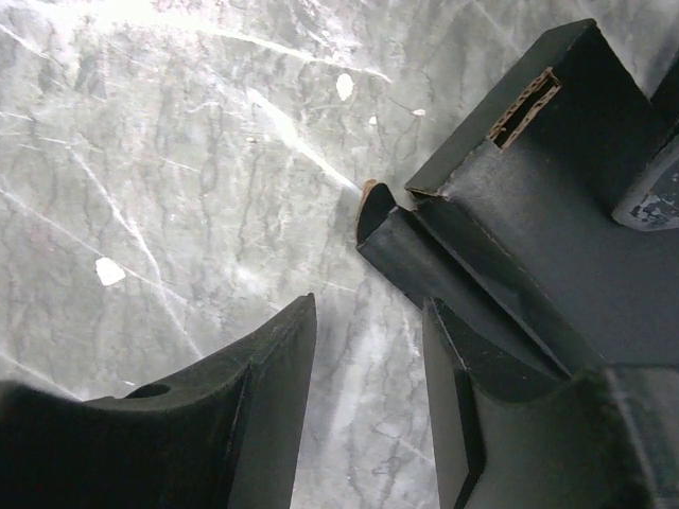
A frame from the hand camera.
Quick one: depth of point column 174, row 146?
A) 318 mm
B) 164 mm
B) 164 mm
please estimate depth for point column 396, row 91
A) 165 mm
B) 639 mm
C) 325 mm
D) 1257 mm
A) 165 mm
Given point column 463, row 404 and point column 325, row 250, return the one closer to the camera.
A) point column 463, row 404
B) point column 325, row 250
A) point column 463, row 404
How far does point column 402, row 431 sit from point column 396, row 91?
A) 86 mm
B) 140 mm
B) 140 mm
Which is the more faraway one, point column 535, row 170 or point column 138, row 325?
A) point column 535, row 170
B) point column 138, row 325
B) point column 138, row 325
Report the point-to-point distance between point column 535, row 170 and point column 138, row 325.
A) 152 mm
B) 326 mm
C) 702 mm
A) 152 mm
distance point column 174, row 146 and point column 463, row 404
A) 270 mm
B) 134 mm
B) 134 mm
